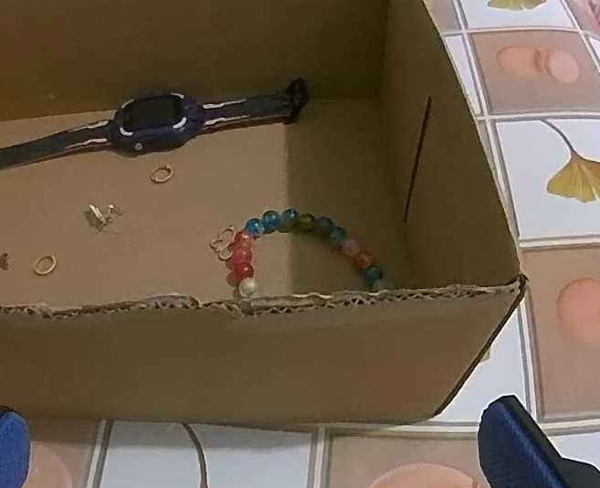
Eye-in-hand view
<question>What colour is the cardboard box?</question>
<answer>The cardboard box is brown.</answer>
<question>Which of the dark watch @ (162, 119) and the open cardboard box @ (165, 355) is the camera farther from?</question>
<answer>The dark watch.</answer>
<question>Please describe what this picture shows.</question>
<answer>The picture shows an open box holding a watch, a string of beads and several small pieces of jewellery, set on a patterned surface.</answer>
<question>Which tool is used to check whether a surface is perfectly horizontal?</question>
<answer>A spirit level.</answer>
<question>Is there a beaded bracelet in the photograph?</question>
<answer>Yes, a beaded bracelet is visible.</answer>
